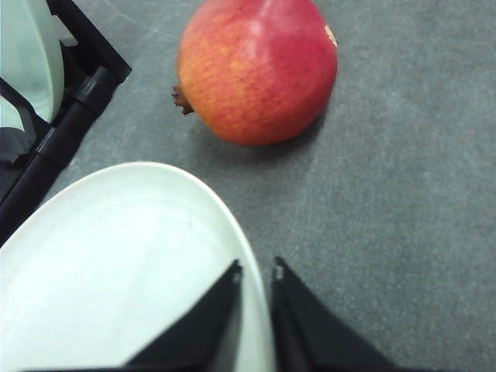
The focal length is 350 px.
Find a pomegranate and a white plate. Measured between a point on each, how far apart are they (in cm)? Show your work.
Pomegranate: pixel (257, 60), depth ≈ 14.8 cm
White plate: pixel (111, 261), depth ≈ 17.5 cm
Difference across the image ≈ 11.6 cm
Depth difference = 17.5 − 14.8 = 2.7 cm
Distance = √(difference across the image² + depth difference²) = √(11.6² + 2.7²) = 11.9 cm
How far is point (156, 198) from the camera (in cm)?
16.5
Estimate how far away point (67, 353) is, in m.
0.17
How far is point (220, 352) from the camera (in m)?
0.08
